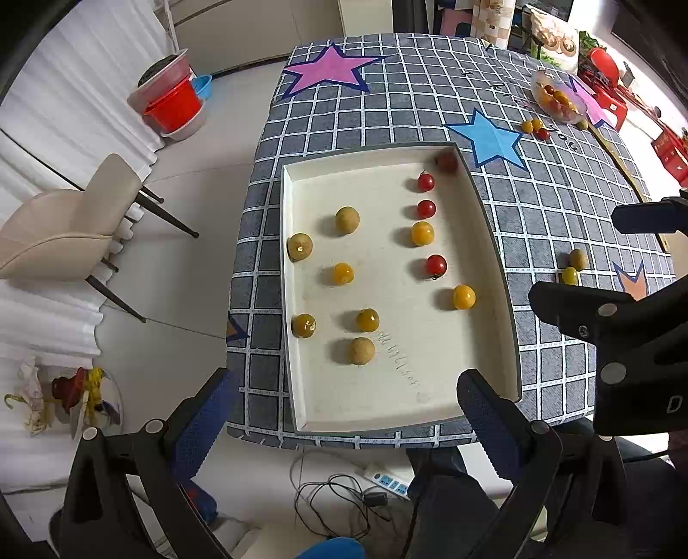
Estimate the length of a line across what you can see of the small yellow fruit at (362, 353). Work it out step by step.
Physical size ≈ 2.5 cm
Edge pixels: (362, 337), (362, 364)
Apparent size = 364 - 337 = 27 px
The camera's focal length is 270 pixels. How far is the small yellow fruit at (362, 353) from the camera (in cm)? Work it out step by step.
Depth = focal length × physical size / apparent size = 270 × 2.5 / 27 = 25.0 cm
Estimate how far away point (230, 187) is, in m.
1.014
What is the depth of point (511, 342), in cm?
21.2
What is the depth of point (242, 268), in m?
0.292
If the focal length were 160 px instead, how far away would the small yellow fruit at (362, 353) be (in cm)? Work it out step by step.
Depth = focal length × physical size / apparent size = 160 × 2.5 / 27 = 14.8 cm
